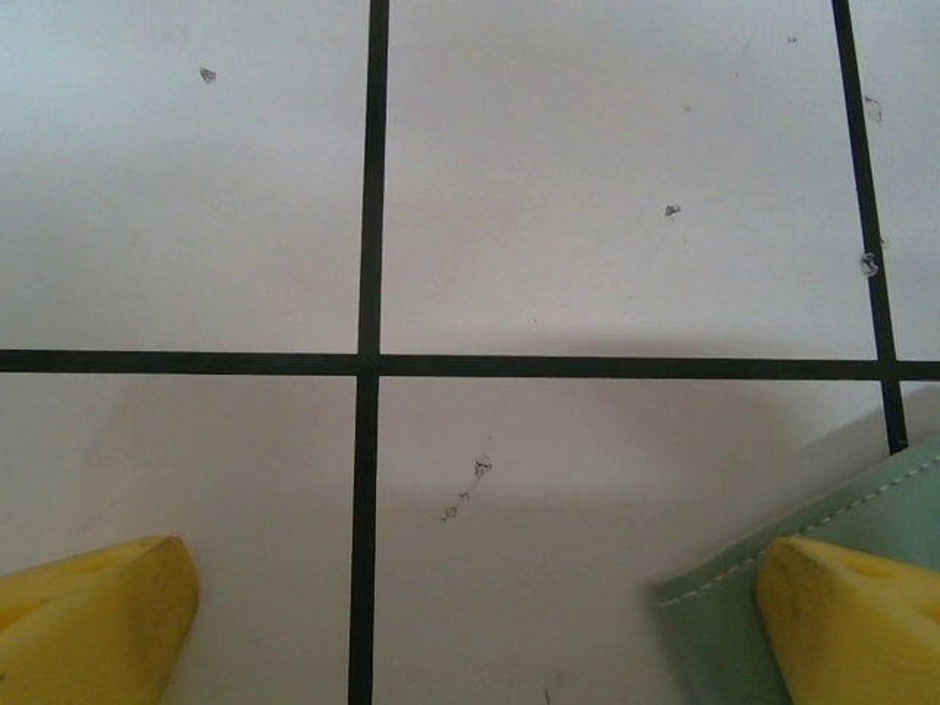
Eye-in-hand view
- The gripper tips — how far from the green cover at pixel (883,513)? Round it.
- 0.07 metres
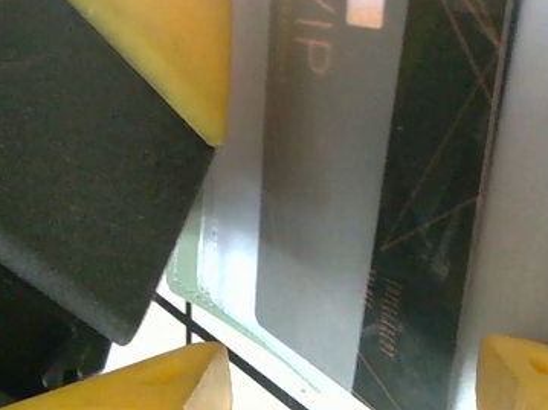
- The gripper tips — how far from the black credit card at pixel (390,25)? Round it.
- 0.06 metres
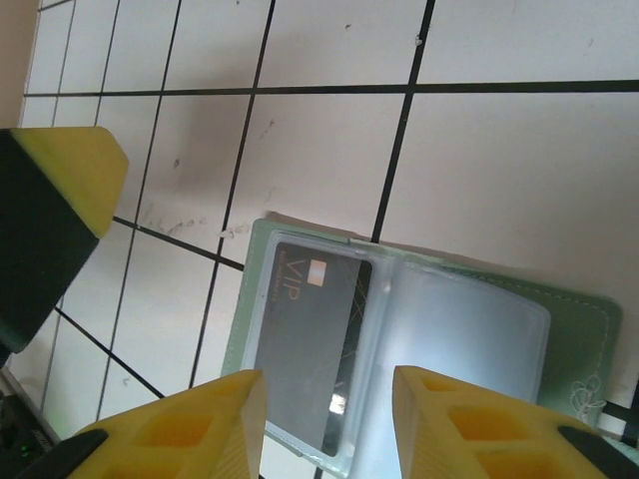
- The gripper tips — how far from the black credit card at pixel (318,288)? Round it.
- 0.09 metres
